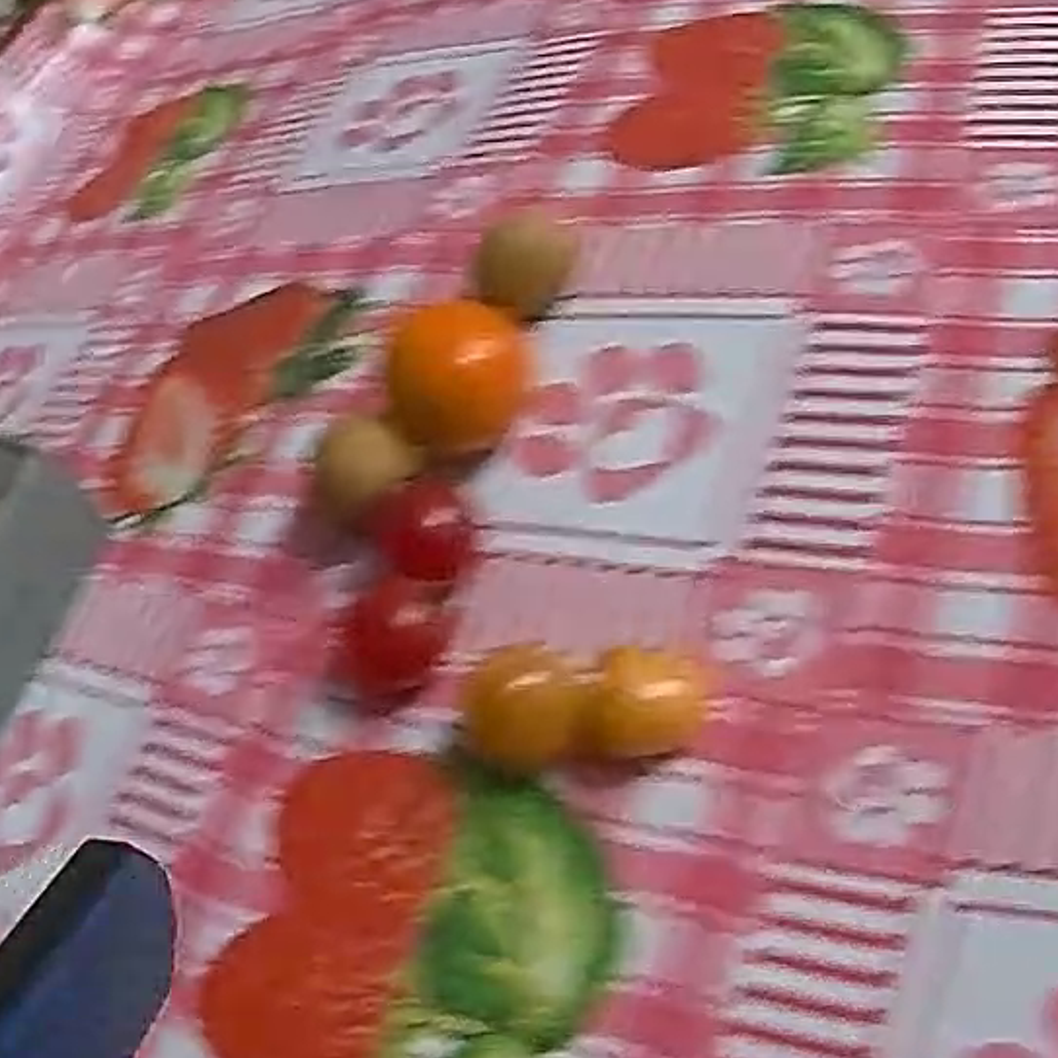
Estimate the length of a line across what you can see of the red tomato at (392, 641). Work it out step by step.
Actual size ≈ 2.6 cm
Edges: (378, 700), (409, 579)
Size in pixels = √((409 − 378)² + (700 − 579)²) = 125 px
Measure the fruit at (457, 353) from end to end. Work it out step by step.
Actual size ≈ 3.5 cm
Edges: (457, 299), (457, 454)
Size in pixels = 454 − 299 = 155 px
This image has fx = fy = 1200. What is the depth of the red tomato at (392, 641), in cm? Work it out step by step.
Depth = focal length × actual size ÷ size in pixels = 1200 × 2.6 ÷ 125 = 25.0 cm
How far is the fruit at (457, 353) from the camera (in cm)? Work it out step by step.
Depth = focal length × actual size ÷ size in pixels = 1200 × 3.5 ÷ 155 = 27.1 cm
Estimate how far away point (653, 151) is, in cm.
32.2
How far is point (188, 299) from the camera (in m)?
0.36
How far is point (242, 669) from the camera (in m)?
0.26
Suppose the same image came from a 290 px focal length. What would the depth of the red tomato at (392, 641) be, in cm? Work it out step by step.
Depth = focal length × actual size ÷ size in pixels = 290 × 2.6 ÷ 125 = 6.0 cm
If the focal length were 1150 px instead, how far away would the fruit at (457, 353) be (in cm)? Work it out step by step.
Depth = focal length × actual size ÷ size in pixels = 1150 × 3.5 ÷ 155 = 26.0 cm
